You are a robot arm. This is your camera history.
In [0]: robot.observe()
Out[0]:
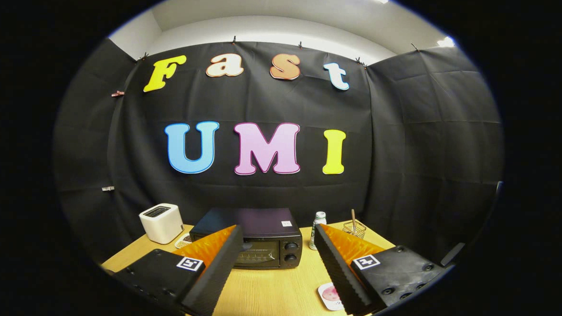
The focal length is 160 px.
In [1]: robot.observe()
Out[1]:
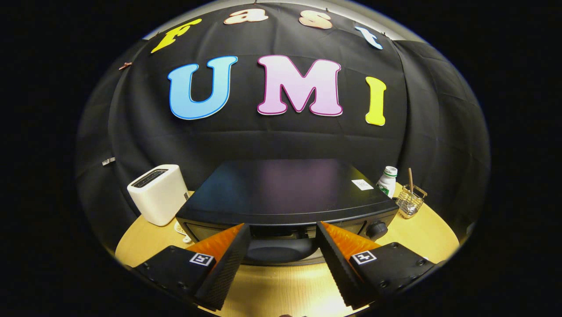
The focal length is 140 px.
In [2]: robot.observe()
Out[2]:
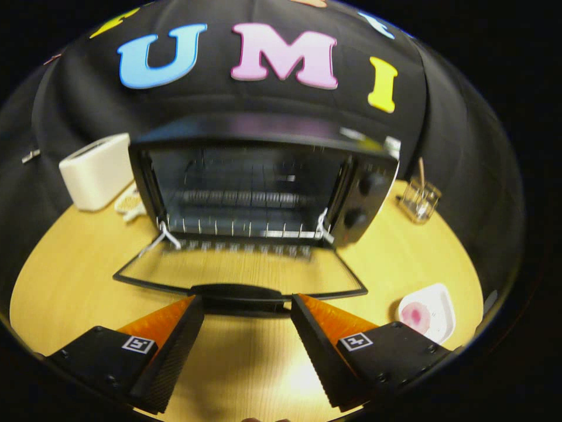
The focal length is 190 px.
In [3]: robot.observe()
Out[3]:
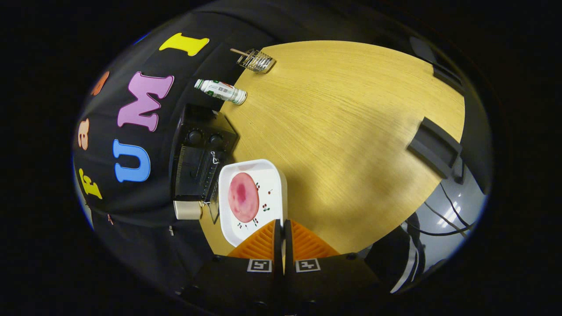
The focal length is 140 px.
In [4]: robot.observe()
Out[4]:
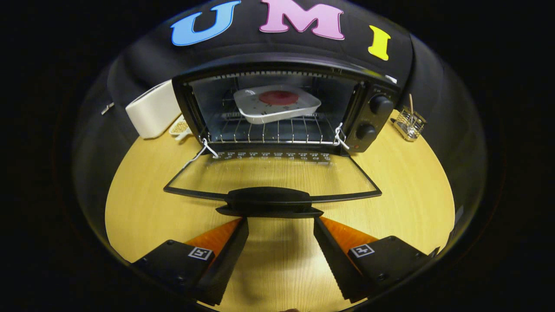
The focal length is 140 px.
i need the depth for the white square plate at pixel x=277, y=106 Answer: 22.3 centimeters.
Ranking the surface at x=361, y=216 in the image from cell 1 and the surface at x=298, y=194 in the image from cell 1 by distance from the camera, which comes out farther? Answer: The surface at x=298, y=194 in the image from cell 1.
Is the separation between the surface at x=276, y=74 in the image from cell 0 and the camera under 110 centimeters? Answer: Yes.
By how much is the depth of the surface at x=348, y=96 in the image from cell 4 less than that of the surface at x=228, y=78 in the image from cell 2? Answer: 25.8 centimeters.
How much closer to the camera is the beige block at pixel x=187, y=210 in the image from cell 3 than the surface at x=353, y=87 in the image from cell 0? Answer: 41.0 centimeters.
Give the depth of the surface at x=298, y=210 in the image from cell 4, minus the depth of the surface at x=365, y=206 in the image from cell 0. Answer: -87.9 centimeters.
